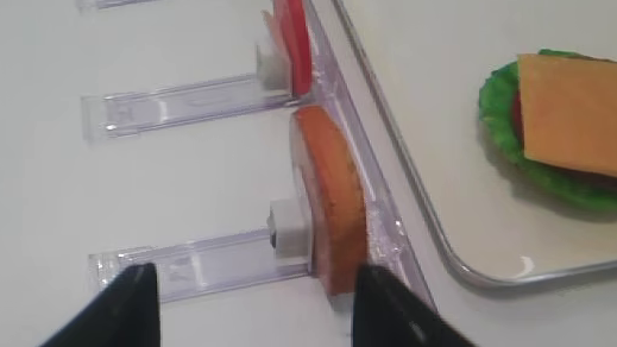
1. What's the approach-axis offset to the cheese @ (574, 100) from the fingertips?
Approximately 22.5 cm
2. Left/right offset of the cheese @ (574, 100) with respect to the end effector?
Right 18.9 cm
